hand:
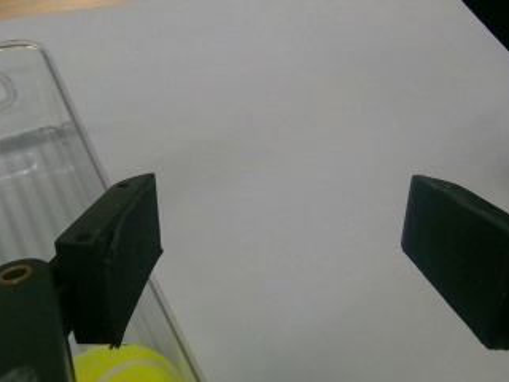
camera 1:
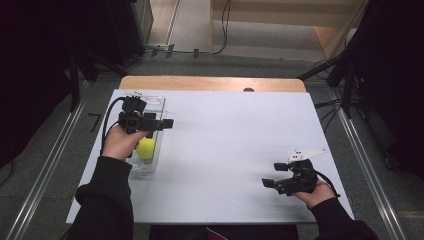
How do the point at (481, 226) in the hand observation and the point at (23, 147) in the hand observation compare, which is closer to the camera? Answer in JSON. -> {"answer": "point at (481, 226) in the hand observation"}
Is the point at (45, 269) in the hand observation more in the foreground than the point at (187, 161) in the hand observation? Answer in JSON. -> {"answer": true}
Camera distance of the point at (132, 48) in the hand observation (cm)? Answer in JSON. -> {"answer_cm": 29.2}
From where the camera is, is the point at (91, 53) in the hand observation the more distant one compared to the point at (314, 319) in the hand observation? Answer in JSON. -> {"answer": true}
